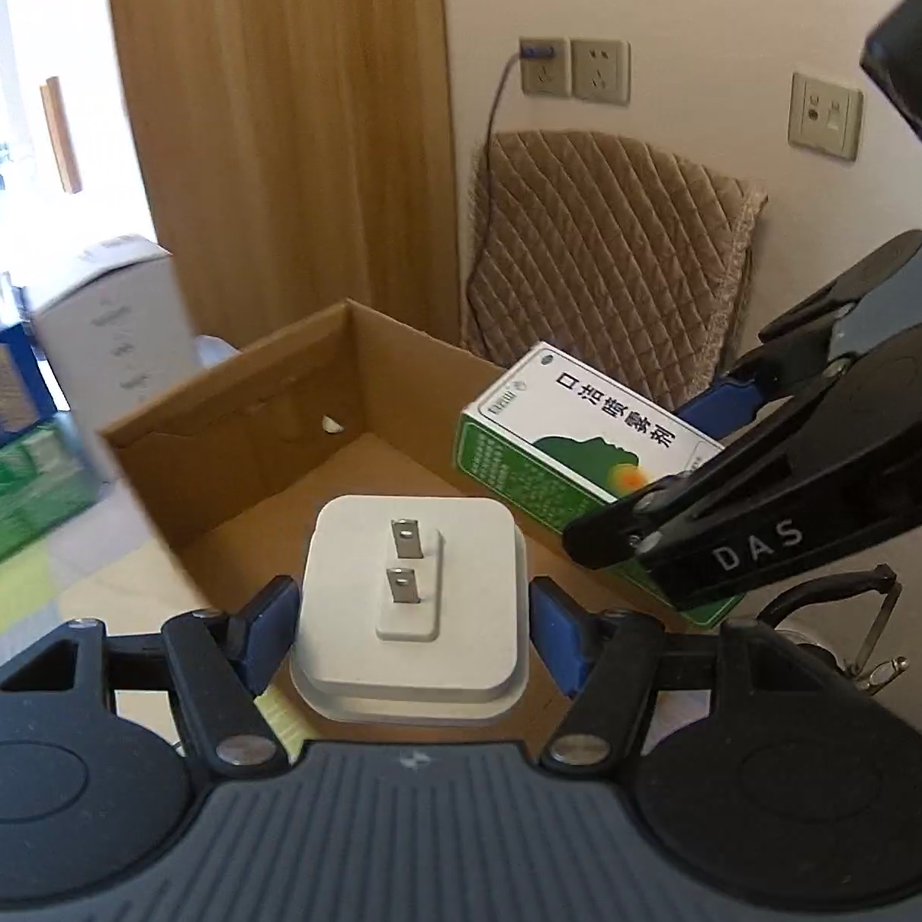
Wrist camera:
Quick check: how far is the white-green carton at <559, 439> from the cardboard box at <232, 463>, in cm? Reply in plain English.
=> The cardboard box at <232, 463> lies at a distance from the white-green carton at <559, 439> of about 29.2cm.
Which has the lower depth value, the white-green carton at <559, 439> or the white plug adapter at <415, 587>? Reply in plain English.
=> Looking at the white-green carton at <559, 439> and the white plug adapter at <415, 587>, the camera sits closer to the white plug adapter.
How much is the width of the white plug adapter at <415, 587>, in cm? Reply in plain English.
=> Edge to edge, the white plug adapter at <415, 587> spans 5.4cm.
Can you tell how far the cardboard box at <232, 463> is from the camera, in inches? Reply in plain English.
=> From where the picture was taken, the cardboard box at <232, 463> is about 16.2in away.
